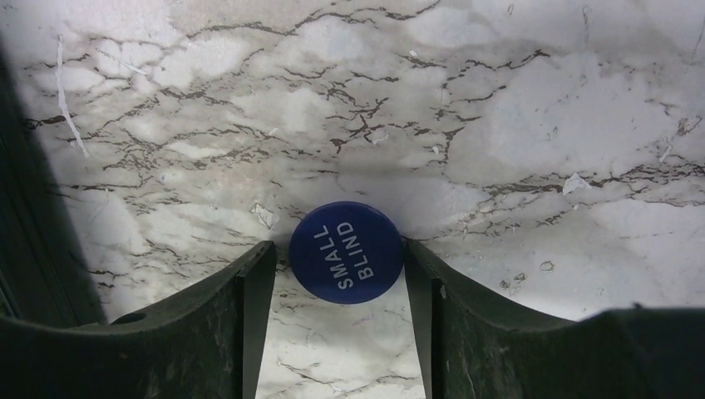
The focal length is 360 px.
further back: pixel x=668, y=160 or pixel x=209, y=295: pixel x=668, y=160
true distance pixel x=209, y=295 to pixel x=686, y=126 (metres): 0.170
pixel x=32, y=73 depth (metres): 0.128
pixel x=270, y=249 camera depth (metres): 0.135
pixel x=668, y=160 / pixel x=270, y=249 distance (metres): 0.154
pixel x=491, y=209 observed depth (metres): 0.144
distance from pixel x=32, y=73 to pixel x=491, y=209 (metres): 0.178
